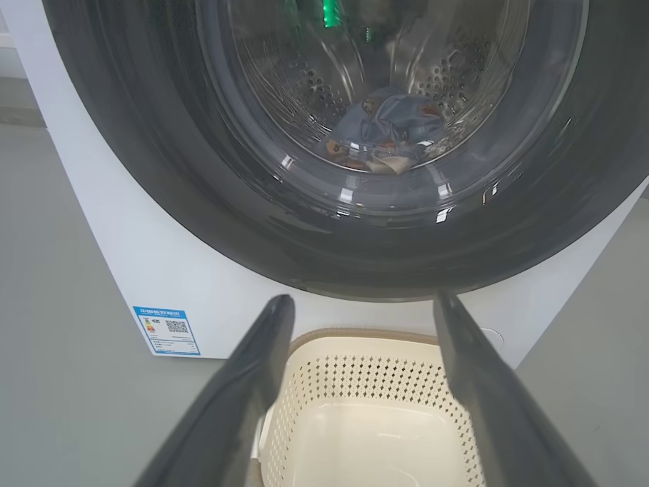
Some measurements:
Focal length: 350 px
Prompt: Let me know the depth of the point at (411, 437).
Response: about 19.4 inches

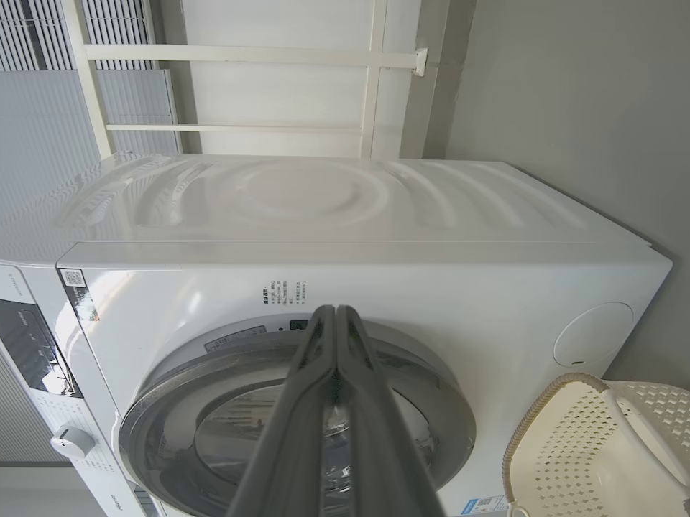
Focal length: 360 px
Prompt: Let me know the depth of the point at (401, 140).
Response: about 45.6 inches

